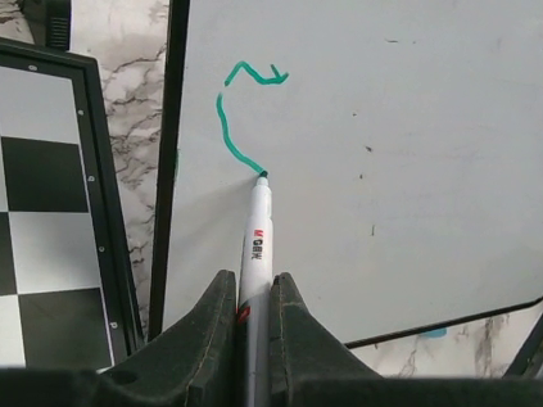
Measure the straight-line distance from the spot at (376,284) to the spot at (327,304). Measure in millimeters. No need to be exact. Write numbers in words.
Thirty millimetres.
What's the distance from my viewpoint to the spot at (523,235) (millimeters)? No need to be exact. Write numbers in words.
Three hundred nine millimetres.
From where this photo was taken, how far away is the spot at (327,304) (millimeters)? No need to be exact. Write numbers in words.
Two hundred sixty-one millimetres.
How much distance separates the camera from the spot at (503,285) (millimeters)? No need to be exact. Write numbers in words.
Three hundred thirty-four millimetres.
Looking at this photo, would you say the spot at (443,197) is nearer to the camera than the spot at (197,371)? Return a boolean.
False
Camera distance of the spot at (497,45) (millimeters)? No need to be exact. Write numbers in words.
Two hundred fourteen millimetres.
